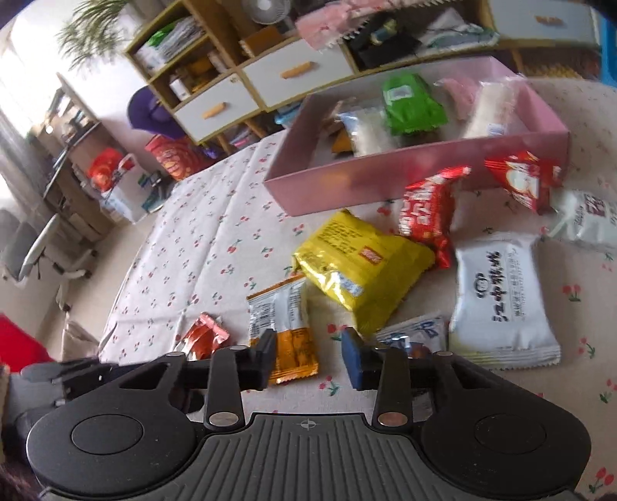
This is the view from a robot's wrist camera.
Input: To slide the small blue-and-silver packet seen at (x=414, y=335) away from the centre of the photo, which side of it should you push on, left or right?
Output: left
Input: If a marble started at the small blue-and-silver packet seen at (x=414, y=335) and rolled straight toward the left edge of the photo, would it cross the photo's centre line?
Output: yes
Input: Which half of the picture would contain the green packet seen at (x=410, y=104), right or left, after a flip that keeps the top and bottom edges where they are?
Output: left
